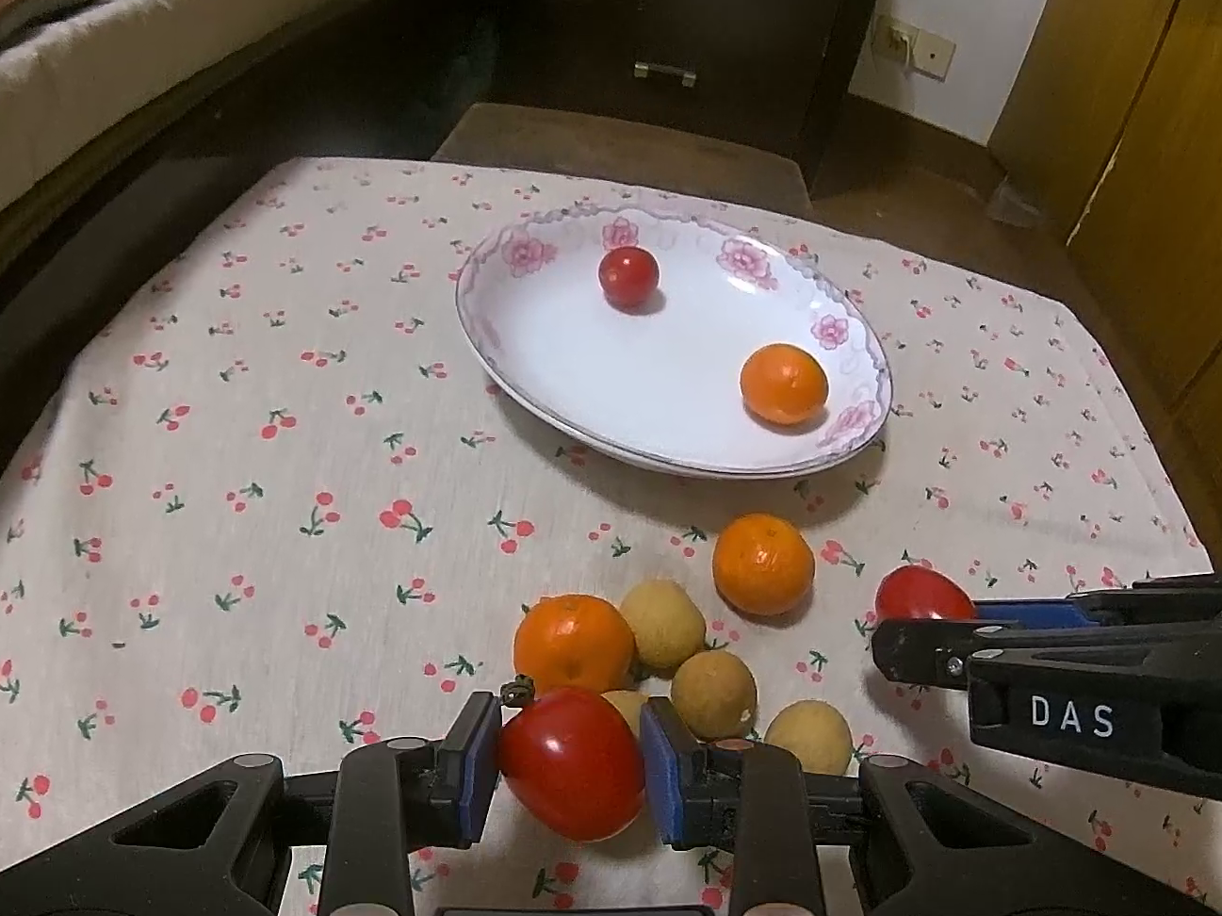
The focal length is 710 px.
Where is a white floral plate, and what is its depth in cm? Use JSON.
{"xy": [648, 384], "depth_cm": 28.8}
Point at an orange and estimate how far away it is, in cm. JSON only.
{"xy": [763, 558], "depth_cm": 21.9}
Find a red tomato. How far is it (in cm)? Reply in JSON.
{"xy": [569, 754], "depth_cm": 13.7}
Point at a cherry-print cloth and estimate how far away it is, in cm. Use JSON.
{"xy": [276, 520], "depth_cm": 22.8}
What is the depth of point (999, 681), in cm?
12.2
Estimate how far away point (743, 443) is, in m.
0.272
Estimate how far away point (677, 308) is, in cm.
32.2
